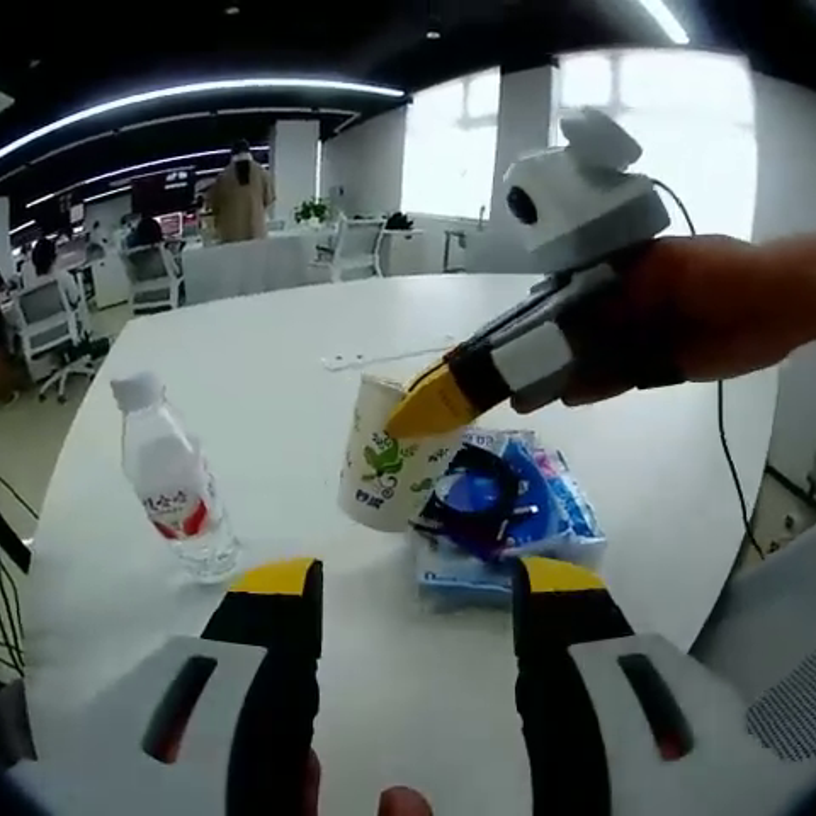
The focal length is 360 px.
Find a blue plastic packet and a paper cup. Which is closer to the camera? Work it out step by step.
Blue plastic packet: at (536, 510), depth ~ 28.9 cm
Paper cup: at (378, 476), depth ~ 19.3 cm
Depths: 19.3 < 28.9
Closer to the camera: paper cup
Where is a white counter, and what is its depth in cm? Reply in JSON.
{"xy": [272, 374], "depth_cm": 52.5}
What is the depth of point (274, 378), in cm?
51.4
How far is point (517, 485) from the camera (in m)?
0.31
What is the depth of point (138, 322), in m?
0.76
